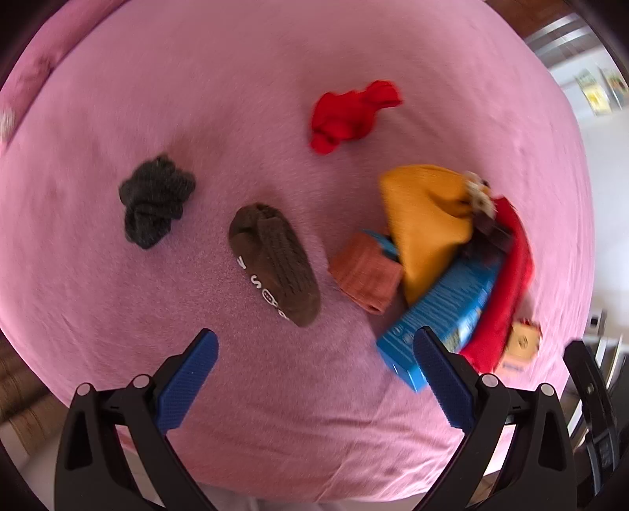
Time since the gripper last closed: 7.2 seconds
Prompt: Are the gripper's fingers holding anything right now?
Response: No, the gripper's fingers are open and empty.

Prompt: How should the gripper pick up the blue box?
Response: Grip it gently by its opposite sides so it isn't crushed, and take care not to drag the fabric items lying against it.

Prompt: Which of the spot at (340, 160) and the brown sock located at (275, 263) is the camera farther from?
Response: The spot at (340, 160)

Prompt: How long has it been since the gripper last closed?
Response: It has been 7.2 seconds since the gripper last closed.

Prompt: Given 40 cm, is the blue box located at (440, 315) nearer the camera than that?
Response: Yes

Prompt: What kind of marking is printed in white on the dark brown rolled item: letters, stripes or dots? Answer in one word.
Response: Letters

